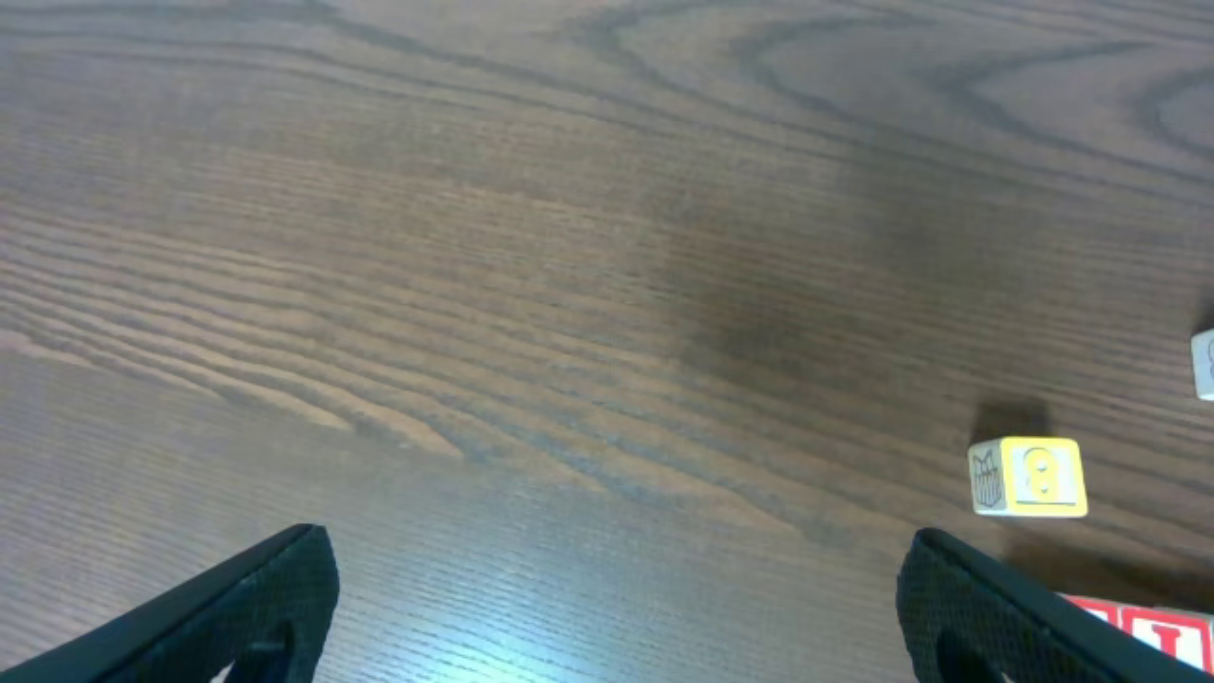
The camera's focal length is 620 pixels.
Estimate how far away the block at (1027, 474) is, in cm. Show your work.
Real span ~ 3.0 cm
Opposite edges: (1027, 437), (1027, 515)
Span in pixels = 515 - 437 = 78 px
Depth = focal length * real span / span in pixels = 620 * 3.0 / 78 = 23.8 cm
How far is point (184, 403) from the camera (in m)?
0.320
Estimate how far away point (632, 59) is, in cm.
35.0
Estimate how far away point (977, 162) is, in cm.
31.2
